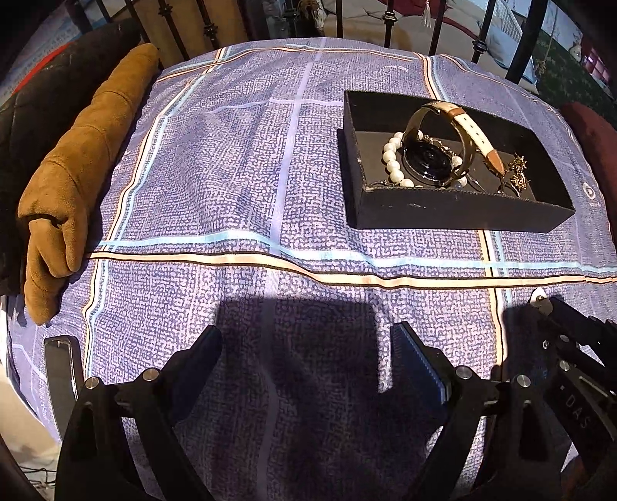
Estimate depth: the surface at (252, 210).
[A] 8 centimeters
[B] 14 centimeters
[B] 14 centimeters
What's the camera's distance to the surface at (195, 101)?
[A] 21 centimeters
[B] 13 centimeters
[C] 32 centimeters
[A] 21 centimeters
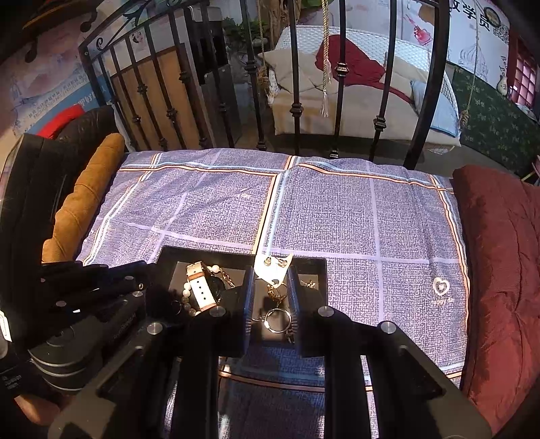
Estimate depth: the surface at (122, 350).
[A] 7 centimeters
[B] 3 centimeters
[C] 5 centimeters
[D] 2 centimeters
[C] 5 centimeters
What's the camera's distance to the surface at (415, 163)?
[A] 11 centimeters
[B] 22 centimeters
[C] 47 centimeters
[C] 47 centimeters
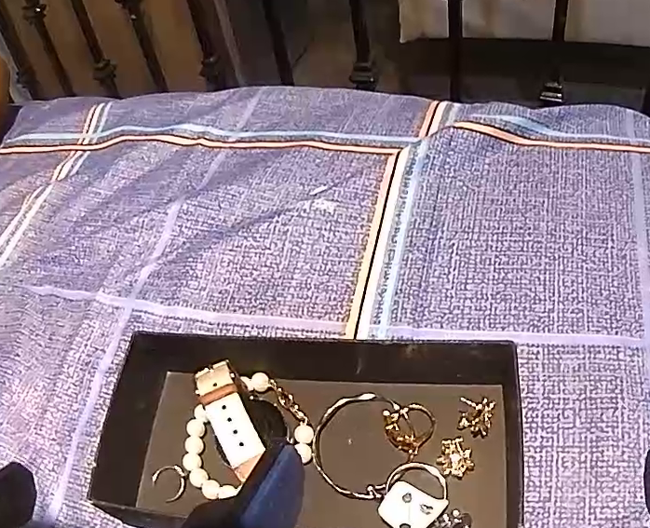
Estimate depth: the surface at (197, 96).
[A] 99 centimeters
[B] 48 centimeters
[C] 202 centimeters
[B] 48 centimeters
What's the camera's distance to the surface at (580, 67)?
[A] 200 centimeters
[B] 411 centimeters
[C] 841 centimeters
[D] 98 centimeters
[D] 98 centimeters
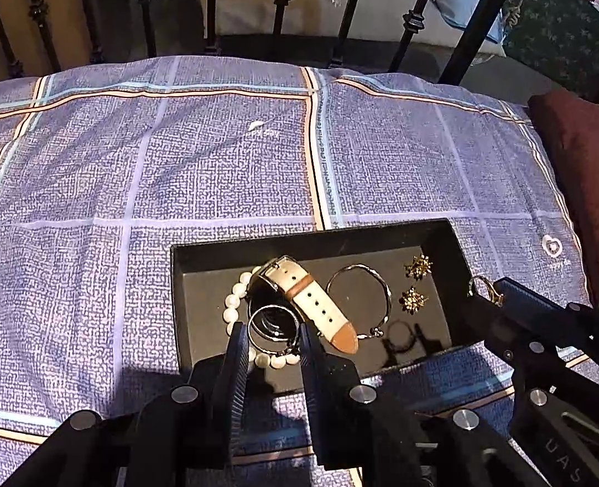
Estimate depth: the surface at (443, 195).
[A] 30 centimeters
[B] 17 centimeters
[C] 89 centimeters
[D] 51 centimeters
[A] 30 centimeters
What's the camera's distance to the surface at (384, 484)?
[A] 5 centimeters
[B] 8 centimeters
[A] 5 centimeters
